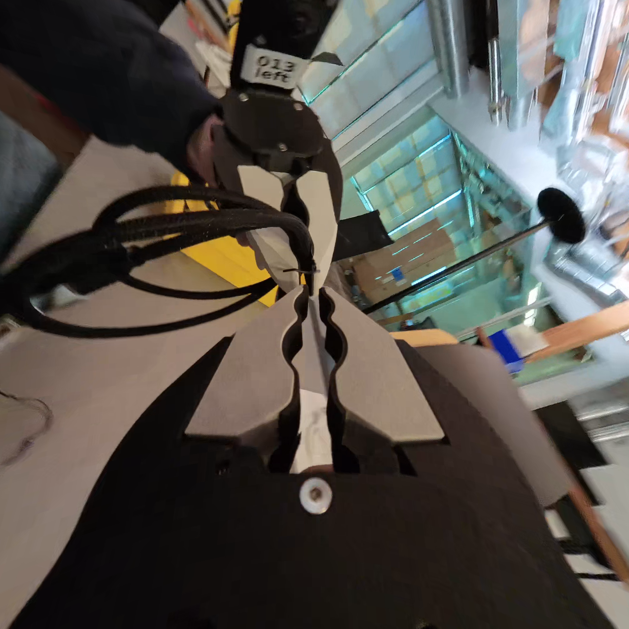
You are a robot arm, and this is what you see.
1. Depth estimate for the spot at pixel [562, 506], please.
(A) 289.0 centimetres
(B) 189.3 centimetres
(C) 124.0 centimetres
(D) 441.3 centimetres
C
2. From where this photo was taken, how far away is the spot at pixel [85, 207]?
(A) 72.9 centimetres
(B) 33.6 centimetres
B
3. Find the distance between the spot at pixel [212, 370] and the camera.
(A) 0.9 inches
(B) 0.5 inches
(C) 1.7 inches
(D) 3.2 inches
D
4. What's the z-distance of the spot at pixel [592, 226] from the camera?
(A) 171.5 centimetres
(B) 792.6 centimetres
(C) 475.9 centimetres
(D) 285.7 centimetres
D
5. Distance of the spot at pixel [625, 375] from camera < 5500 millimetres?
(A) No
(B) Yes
B
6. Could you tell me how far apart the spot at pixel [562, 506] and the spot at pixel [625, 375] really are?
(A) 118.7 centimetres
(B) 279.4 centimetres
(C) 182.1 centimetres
B
